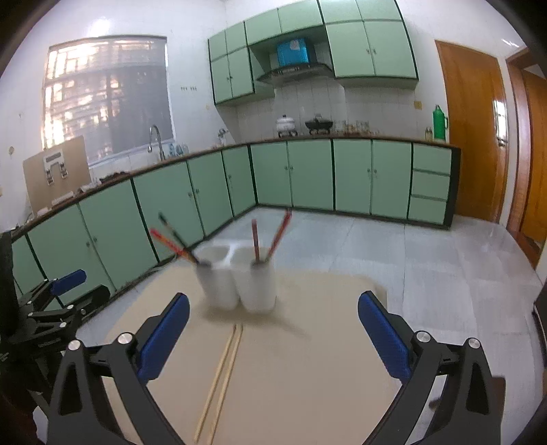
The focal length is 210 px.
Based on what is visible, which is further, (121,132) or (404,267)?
(121,132)

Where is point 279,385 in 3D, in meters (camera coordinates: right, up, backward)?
(0.009, -0.226, -0.252)

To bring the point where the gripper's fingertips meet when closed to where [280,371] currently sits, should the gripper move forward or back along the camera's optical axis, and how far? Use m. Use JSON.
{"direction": "forward", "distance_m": 0.147}

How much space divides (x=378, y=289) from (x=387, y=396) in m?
0.283

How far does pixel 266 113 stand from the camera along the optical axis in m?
2.469

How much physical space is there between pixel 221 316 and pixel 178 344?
0.353ft

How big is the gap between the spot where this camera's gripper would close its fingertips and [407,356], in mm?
88

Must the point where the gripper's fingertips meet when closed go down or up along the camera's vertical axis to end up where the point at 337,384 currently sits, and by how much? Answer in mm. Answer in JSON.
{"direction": "down", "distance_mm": 186}

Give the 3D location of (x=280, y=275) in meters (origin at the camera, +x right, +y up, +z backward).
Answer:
(0.018, -0.102, -0.500)

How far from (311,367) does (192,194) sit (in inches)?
64.81

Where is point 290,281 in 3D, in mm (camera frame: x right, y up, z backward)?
(38, -112, -473)

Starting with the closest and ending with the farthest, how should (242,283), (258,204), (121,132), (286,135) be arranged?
(242,283), (121,132), (286,135), (258,204)

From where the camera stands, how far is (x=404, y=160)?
145.0 cm

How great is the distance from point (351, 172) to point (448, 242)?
3.601 ft

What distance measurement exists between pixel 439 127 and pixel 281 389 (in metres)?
2.150

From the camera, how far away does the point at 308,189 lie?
82.50 inches

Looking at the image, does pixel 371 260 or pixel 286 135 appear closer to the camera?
pixel 371 260

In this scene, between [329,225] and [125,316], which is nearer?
[125,316]

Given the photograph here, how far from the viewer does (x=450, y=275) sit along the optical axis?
3.271 feet

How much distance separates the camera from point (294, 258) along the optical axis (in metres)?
1.459

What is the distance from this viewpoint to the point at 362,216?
1.911 meters

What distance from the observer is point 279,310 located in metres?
0.395

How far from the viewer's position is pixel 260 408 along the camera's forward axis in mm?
219

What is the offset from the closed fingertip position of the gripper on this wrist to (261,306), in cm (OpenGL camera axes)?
(-2.4, -10.5, -25.8)

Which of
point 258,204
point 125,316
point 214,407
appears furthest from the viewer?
point 258,204

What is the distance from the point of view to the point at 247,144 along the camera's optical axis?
7.164 ft

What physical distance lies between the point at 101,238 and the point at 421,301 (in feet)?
6.544
